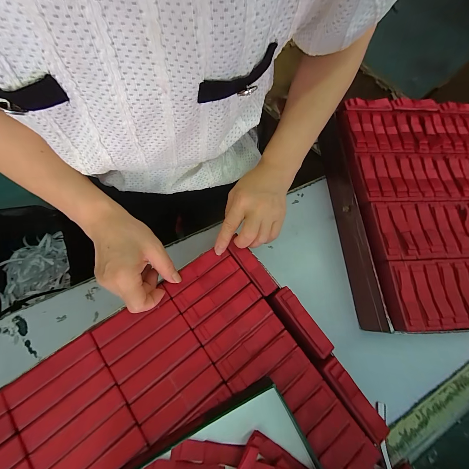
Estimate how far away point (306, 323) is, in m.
0.272
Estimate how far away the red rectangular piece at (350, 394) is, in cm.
24.8
